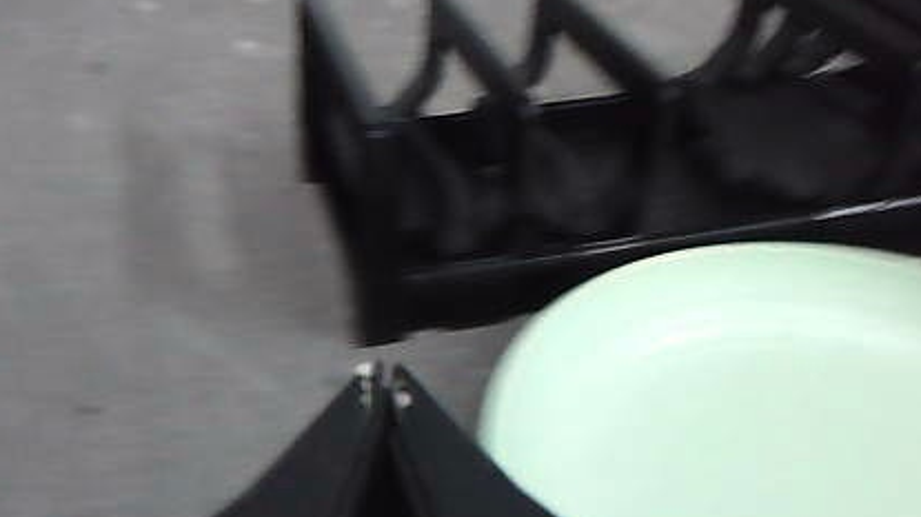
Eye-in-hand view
Q1. Find a green plate and give the pixel. (Use None if it's out of view.)
A1. x=788, y=440

